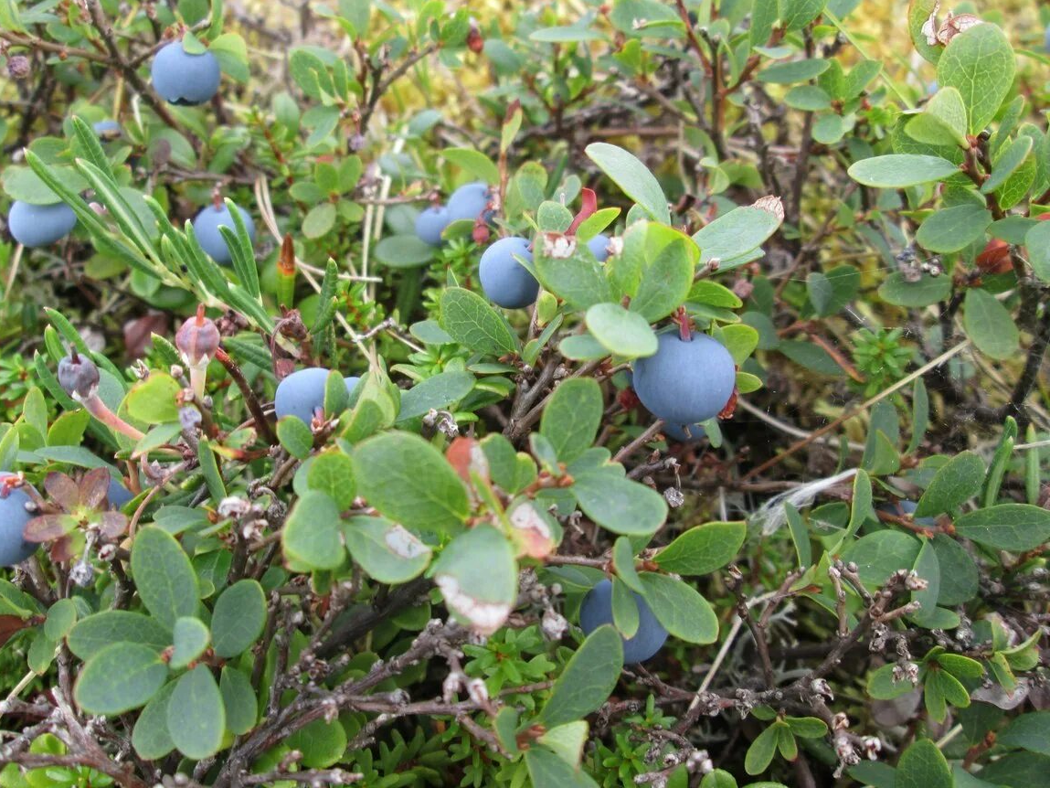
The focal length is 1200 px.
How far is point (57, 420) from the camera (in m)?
0.141
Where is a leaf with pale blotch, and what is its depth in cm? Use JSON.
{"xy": [478, 579], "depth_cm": 9.6}
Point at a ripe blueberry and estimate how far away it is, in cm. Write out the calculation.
Pixel: (685, 378)
Opposite edges: (632, 387), (735, 370)
Apparent span = √((735 − 632)² + (387 − 370)²) = 104 px
Real span ≈ 1.0 cm
Distance from the camera = focal length × real span / apparent span = 1200 × 1.0 / 104 = 11.5 cm
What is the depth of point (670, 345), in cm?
11.9
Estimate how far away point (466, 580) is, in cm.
9.7
